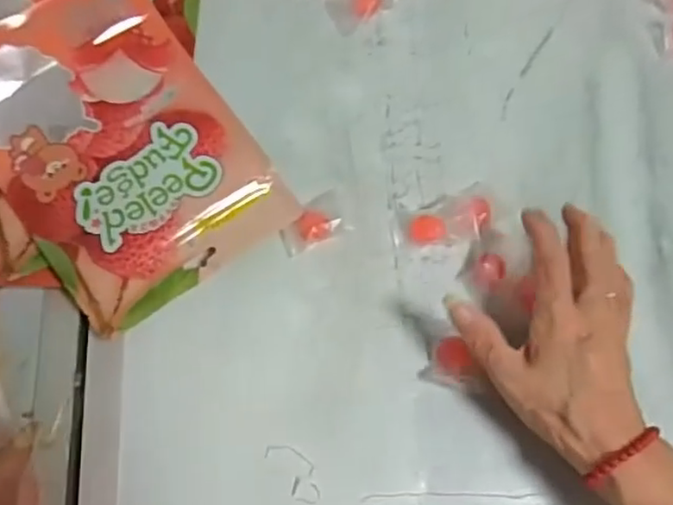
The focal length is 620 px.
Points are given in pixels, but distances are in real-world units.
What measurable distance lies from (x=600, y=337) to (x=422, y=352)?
0.104m

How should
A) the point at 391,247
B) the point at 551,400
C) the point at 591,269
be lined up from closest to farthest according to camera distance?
the point at 551,400 → the point at 591,269 → the point at 391,247

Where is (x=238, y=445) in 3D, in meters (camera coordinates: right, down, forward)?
(-0.062, 0.121, 0.379)

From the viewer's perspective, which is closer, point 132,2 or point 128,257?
point 128,257

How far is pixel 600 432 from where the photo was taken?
0.346m

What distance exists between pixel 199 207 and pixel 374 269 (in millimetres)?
124

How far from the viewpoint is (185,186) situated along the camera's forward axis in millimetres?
411

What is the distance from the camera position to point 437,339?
0.411 meters

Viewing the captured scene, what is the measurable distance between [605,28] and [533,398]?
1.010 ft

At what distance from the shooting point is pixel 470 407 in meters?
0.395

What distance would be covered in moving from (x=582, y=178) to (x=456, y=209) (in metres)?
0.095

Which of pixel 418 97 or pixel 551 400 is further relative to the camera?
pixel 418 97

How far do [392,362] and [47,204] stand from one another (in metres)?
0.249

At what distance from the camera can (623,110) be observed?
1.599ft

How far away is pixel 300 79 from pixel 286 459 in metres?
0.269

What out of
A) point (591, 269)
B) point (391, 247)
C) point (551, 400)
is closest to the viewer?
point (551, 400)

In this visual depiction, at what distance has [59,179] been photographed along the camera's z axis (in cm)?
40.7

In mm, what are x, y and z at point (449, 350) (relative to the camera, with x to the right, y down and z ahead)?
(71, 63, 402)

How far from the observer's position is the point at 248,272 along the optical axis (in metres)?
0.409

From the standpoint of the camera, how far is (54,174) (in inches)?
16.02

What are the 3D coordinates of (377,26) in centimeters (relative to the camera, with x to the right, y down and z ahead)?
(2.9, -17.0, 49.6)

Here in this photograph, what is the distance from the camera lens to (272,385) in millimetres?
391

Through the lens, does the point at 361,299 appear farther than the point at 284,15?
No
